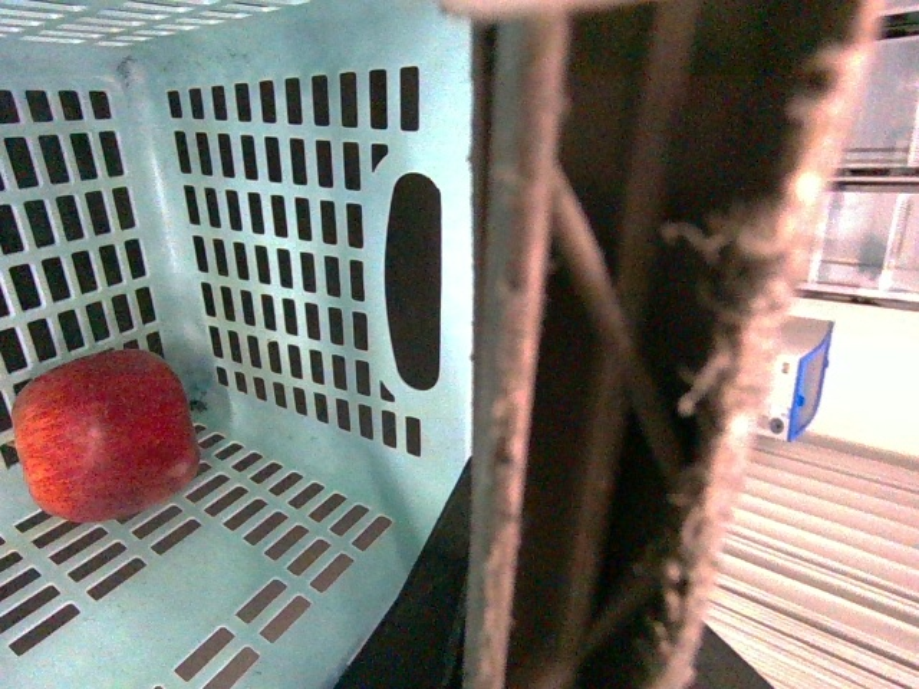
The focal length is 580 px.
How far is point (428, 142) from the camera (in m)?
0.216
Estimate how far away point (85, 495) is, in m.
0.252
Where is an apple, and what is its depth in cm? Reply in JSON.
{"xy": [106, 445], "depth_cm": 25.4}
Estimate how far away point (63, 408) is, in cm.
24.8
